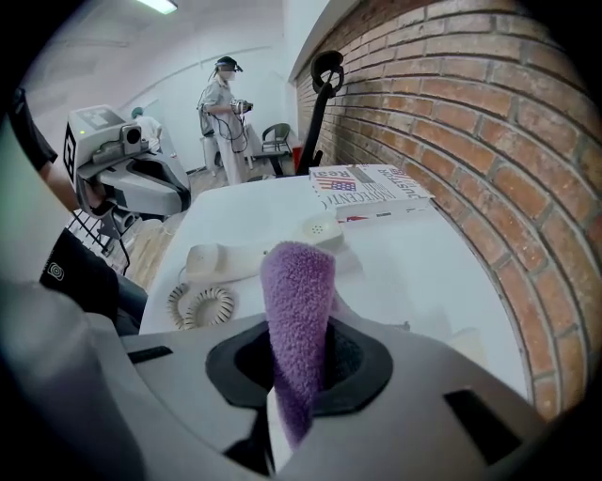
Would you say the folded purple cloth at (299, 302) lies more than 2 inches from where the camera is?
Yes

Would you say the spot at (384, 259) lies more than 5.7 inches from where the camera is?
Yes

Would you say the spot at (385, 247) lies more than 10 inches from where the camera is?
No

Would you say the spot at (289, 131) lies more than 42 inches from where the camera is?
Yes

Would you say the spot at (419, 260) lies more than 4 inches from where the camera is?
Yes

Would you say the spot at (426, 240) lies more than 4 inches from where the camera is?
Yes

